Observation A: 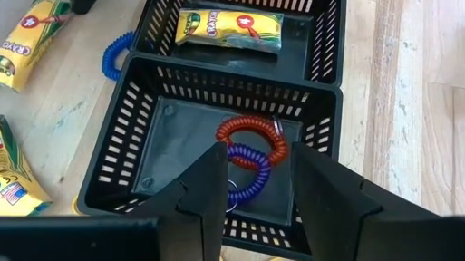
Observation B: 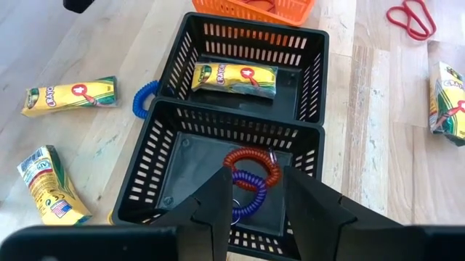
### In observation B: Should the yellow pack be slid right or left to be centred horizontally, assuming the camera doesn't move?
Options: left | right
right

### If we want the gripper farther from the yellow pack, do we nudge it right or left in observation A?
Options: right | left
right

